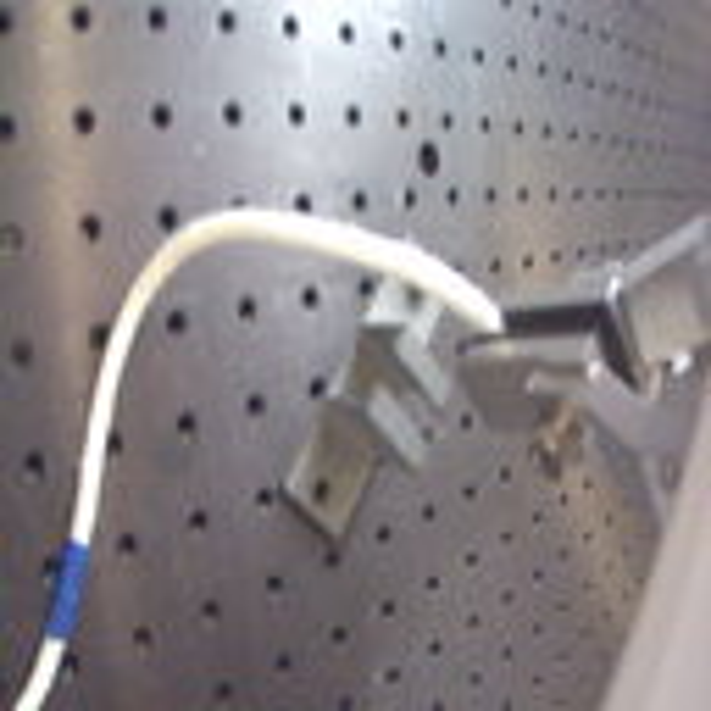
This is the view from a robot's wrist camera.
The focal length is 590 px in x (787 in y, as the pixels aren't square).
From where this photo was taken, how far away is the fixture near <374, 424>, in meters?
0.194m
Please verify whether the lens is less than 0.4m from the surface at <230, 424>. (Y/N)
Y
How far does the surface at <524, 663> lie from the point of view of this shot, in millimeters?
296mm
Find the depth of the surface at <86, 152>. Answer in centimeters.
15.7cm
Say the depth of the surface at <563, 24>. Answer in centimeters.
29.9cm
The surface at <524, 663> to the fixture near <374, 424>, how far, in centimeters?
17.2cm
